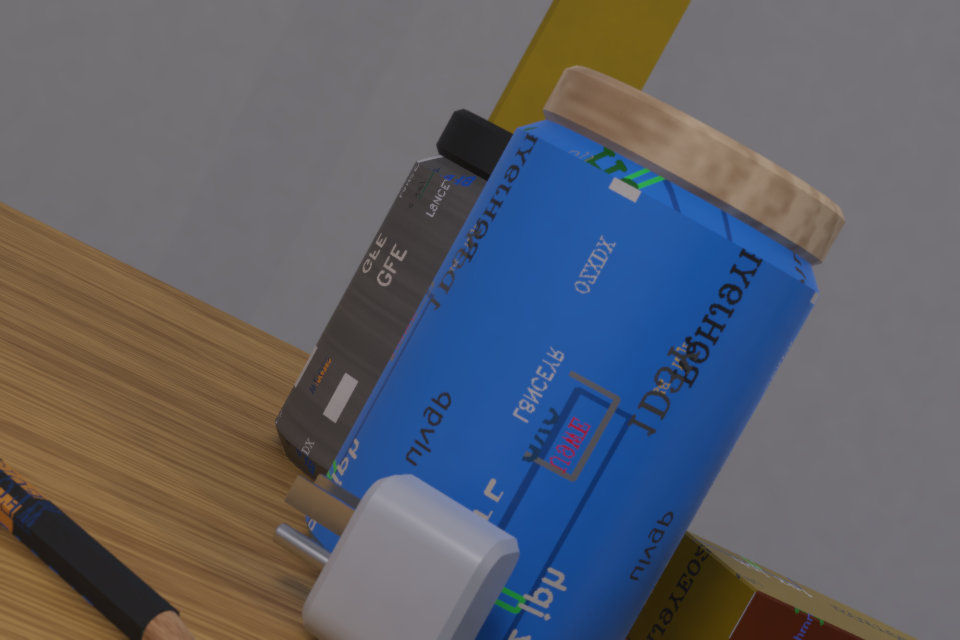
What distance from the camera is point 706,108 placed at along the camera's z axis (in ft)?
14.856

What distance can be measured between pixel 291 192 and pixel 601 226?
12.271 feet

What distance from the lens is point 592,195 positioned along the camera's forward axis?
1.312 ft

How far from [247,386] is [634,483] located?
0.223m

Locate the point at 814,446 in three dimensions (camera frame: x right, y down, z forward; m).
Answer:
(0.939, 0.355, 5.048)

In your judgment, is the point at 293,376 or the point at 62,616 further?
the point at 293,376

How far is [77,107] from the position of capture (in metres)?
3.821

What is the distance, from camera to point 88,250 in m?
0.693

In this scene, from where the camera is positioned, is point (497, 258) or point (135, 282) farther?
point (135, 282)

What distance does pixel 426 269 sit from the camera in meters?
0.501

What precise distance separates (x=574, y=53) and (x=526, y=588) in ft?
7.892

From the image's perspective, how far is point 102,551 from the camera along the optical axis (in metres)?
0.322

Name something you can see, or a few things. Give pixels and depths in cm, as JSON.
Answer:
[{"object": "jar", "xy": [595, 348], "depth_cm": 39.8}]

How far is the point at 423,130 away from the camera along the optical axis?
4.199 m

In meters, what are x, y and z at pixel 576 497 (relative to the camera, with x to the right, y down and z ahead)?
(0.022, 0.040, 0.402)

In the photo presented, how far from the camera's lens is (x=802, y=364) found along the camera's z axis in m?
4.933

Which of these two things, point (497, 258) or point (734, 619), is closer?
point (497, 258)

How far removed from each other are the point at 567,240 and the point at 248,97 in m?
3.652
